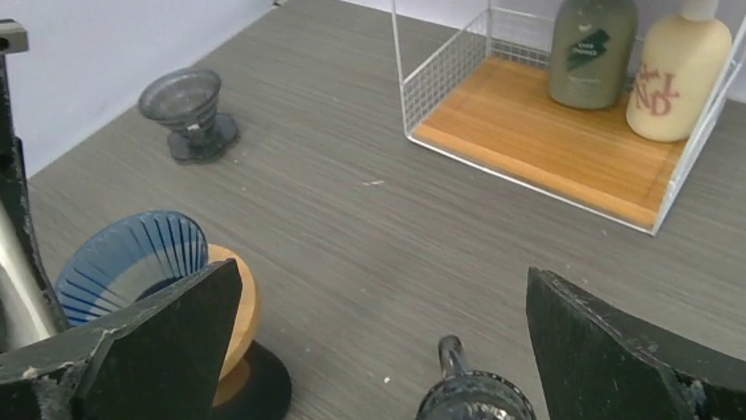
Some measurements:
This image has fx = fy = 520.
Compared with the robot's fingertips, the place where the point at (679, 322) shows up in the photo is lower.
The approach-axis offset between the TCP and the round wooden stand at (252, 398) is 3 inches.
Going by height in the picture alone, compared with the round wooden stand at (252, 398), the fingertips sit higher.
